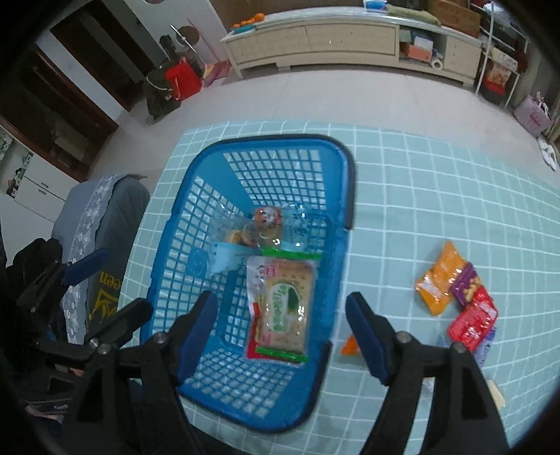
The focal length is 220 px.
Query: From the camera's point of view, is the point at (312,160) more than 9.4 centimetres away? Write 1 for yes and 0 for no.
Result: 1
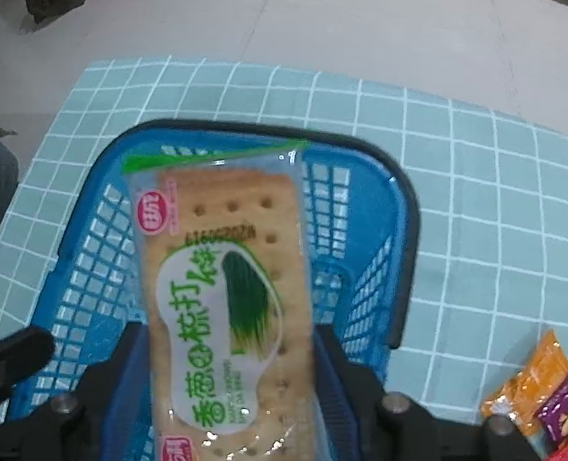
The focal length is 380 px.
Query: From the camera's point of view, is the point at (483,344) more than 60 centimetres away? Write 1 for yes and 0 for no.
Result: 0
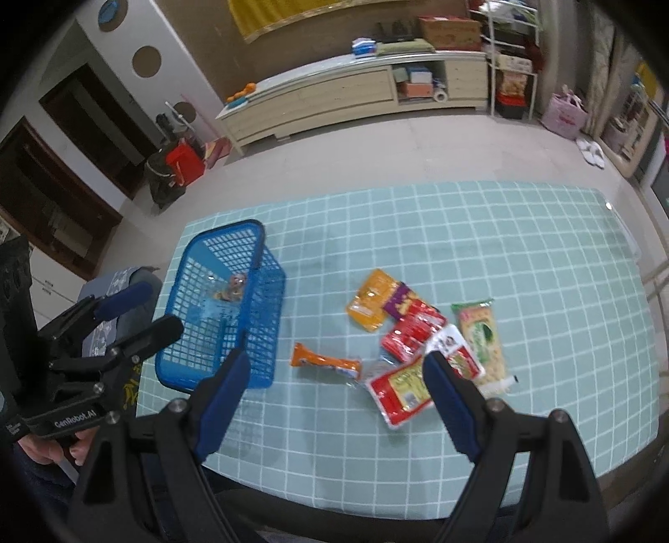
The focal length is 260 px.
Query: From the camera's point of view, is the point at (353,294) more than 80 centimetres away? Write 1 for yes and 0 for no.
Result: 0
